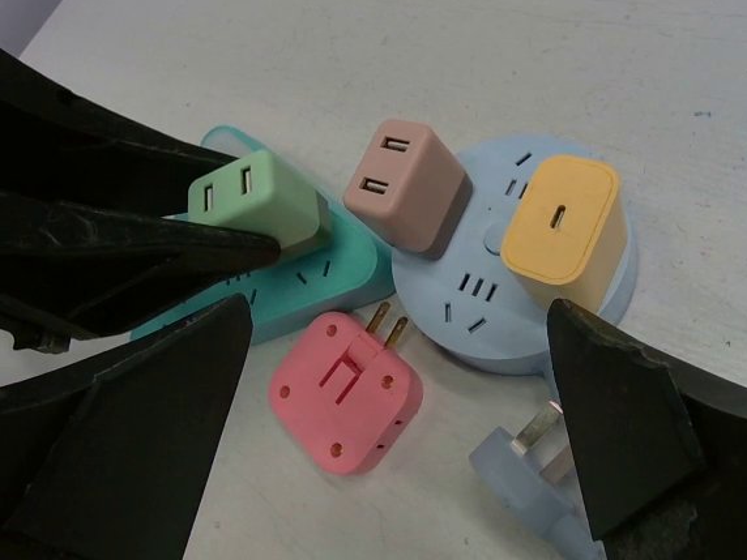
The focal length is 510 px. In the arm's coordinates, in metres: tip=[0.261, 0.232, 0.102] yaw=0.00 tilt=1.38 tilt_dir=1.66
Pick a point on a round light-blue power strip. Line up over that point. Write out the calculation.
Round light-blue power strip: pixel (462, 298)
Going straight down, the gripper lands at: (467, 364)
Error right in the image ≈ 0.002 m
Error up in the image ≈ 0.026 m
Image right, in the arm's axes = (cos(yaw), sin(yaw)) = (cos(0.00), sin(0.00)) = (1.000, 0.000)
Image up, in the arm's axes = (-sin(yaw), cos(yaw)) = (0.000, 1.000)
Move = error right × image right + error up × image up = 0.002 × (1.000, 0.000) + 0.026 × (0.000, 1.000) = (0.002, 0.026) m
Goal = tip + move = (0.261, 0.232) + (0.002, 0.026) = (0.263, 0.258) m
Distance to move = √(0.002² + 0.026²) = 0.026 m
Already lined up (within 0.02 m)? 0.026 ≥ 0.02, so no
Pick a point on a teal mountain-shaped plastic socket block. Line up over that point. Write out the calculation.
Teal mountain-shaped plastic socket block: pixel (346, 276)
Going straight down, the gripper lands at: (467, 364)
Error right in the image ≈ -0.053 m
Error up in the image ≈ 0.044 m
Image right, in the arm's axes = (cos(yaw), sin(yaw)) = (cos(0.00), sin(0.00)) = (1.000, 0.000)
Image up, in the arm's axes = (-sin(yaw), cos(yaw)) = (0.000, 1.000)
Move = error right × image right + error up × image up = -0.053 × (1.000, 0.000) + 0.044 × (0.000, 1.000) = (-0.053, 0.044) m
Goal = tip + move = (0.261, 0.232) + (-0.053, 0.044) = (0.208, 0.276) m
Distance to move = √((-0.053)² + 0.044²) = 0.069 m
Already lined up (within 0.02 m)? 0.069 ≥ 0.02, so no
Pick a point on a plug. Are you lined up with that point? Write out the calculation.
Plug: pixel (410, 188)
Going straight down, the gripper lands at: (467, 364)
Error right in the image ≈ -0.002 m
Error up in the image ≈ 0.052 m
Image right, in the arm's axes = (cos(yaw), sin(yaw)) = (cos(0.00), sin(0.00)) = (1.000, 0.000)
Image up, in the arm's axes = (-sin(yaw), cos(yaw)) = (0.000, 1.000)
Move = error right × image right + error up × image up = -0.002 × (1.000, 0.000) + 0.052 × (0.000, 1.000) = (-0.002, 0.052) m
Goal = tip + move = (0.261, 0.232) + (-0.002, 0.052) = (0.259, 0.284) m
Distance to move = √((-0.002)² + 0.052²) = 0.052 m
Lined up (within 0.02 m)? 0.052 ≥ 0.02, so no
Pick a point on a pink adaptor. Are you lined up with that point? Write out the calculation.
Pink adaptor: pixel (346, 396)
Going straight down, the gripper lands at: (467, 364)
Error right in the image ≈ -0.058 m
Error up in the image ≈ -0.006 m
Image right, in the arm's axes = (cos(yaw), sin(yaw)) = (cos(0.00), sin(0.00)) = (1.000, 0.000)
Image up, in the arm's axes = (-sin(yaw), cos(yaw)) = (0.000, 1.000)
Move = error right × image right + error up × image up = -0.058 × (1.000, 0.000) + (-0.006) × (0.000, 1.000) = (-0.058, -0.006) m
Goal = tip + move = (0.261, 0.232) + (-0.058, -0.006) = (0.203, 0.226) m
Distance to move = √((-0.058)² + (-0.006)²) = 0.058 m
Lined up (within 0.02 m)? 0.058 ≥ 0.02, so no
